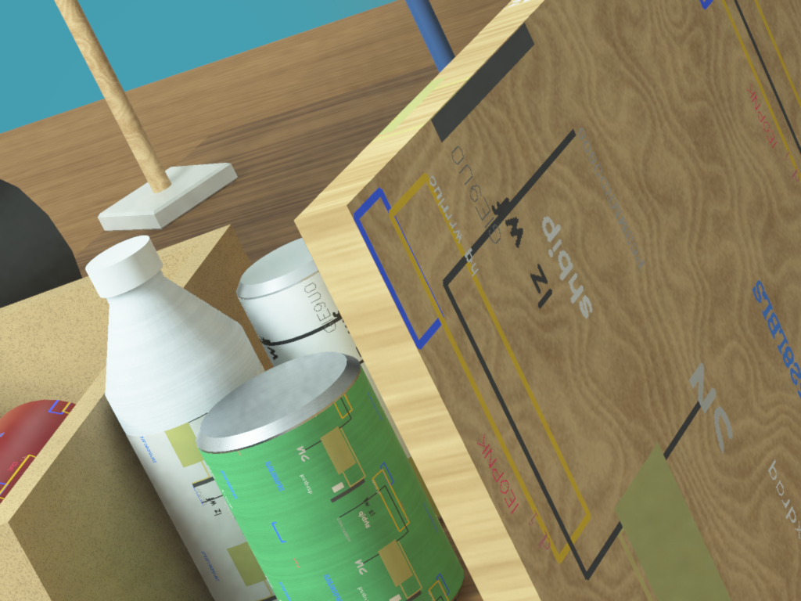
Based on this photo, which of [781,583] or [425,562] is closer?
[781,583]

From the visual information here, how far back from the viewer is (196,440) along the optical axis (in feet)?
3.61

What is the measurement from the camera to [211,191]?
6.287ft

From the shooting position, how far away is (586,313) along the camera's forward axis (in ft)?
2.99

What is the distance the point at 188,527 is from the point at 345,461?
114 millimetres

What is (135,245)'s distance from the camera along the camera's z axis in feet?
3.75

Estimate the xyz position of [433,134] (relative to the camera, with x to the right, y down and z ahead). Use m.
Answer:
(0.011, -0.053, 0.857)

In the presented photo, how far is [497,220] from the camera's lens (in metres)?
0.88

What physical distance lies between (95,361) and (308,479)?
0.32 meters

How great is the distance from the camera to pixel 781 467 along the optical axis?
1005mm

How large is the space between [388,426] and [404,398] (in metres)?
0.27

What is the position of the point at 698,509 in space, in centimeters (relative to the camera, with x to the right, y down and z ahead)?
(10.4, 7.3, 94.6)

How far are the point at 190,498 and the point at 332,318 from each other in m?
0.10

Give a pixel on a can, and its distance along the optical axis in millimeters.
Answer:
(326, 487), 1073 millimeters

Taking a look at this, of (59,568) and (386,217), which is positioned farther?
(59,568)

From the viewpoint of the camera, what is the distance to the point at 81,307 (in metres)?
1.36

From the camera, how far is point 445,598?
1.10 meters

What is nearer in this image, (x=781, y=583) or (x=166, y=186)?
(x=781, y=583)
